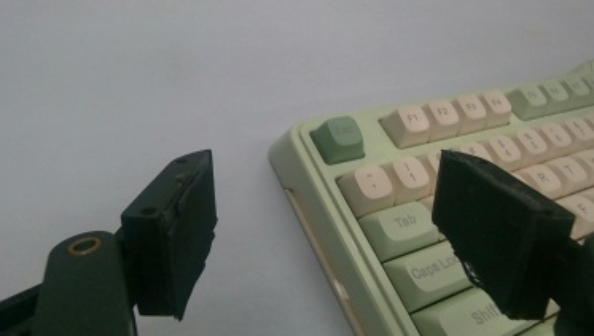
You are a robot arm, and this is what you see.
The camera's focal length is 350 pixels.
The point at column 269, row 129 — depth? 7.9 inches
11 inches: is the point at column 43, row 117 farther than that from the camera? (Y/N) N
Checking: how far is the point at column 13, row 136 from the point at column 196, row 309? 5.2 inches
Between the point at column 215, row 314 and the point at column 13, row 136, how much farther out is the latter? 1.6 inches
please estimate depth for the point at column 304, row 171 5.9 inches
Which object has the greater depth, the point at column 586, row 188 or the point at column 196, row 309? the point at column 586, row 188
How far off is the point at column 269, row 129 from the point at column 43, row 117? 4.8 inches
